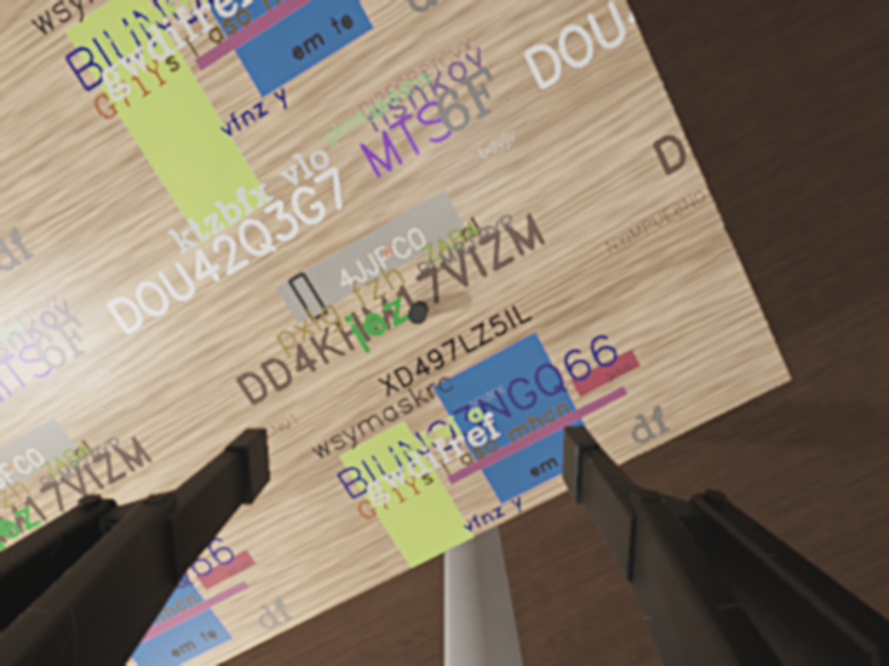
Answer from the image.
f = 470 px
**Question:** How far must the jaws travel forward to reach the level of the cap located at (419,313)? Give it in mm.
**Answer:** about 219 mm

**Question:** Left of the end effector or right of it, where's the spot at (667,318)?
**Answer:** right

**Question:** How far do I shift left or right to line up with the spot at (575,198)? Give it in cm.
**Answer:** right 11.6 cm

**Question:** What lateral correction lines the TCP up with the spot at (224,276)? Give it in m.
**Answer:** left 0.174 m

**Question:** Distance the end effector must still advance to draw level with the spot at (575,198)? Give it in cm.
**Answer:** about 24.6 cm

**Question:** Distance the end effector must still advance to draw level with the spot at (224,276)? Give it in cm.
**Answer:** about 24.9 cm

